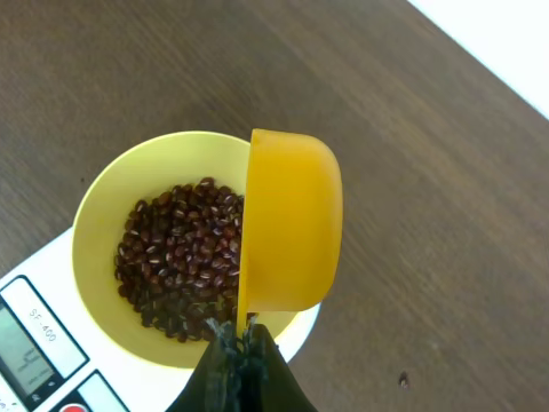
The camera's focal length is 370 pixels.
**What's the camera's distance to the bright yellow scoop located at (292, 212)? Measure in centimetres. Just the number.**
9.8

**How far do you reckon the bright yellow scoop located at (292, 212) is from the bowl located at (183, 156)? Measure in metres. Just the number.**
0.125

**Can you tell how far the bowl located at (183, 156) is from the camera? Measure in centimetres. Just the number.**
21.0

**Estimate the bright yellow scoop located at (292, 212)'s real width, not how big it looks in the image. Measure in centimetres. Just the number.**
2.7

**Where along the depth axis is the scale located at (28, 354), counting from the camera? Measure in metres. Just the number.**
0.211

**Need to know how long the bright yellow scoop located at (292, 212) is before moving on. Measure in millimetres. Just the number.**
51

